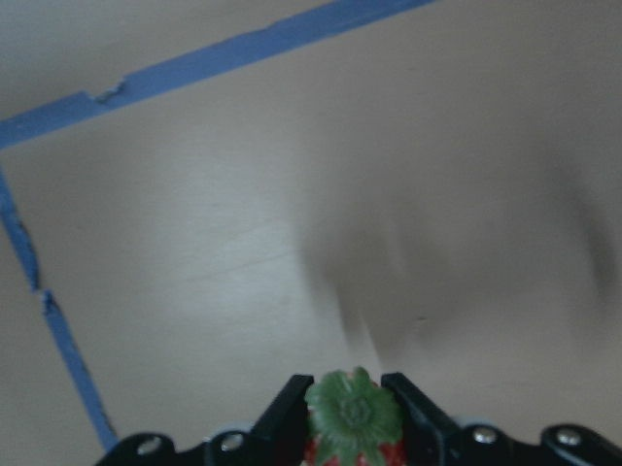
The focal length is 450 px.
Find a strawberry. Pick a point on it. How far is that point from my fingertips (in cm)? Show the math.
Where the fingertips would meet: pixel (346, 396), depth ≈ 16.0 cm
Strawberry: pixel (355, 415), depth ≈ 12.7 cm
Forward = object depth - fingertip depth = 12.7 - 16.0 = -3.3 cm
Right of the fingertips ≈ 0.0 cm
Down from the fingertips ≈ -0.7 cm
Straight-line distance = √(forward² + right² + down²) = √((-3.3)² + 0.0² + (-0.7)²) = 3.4 cm
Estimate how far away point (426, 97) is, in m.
0.155
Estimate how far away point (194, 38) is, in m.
0.162
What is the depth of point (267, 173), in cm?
17.0
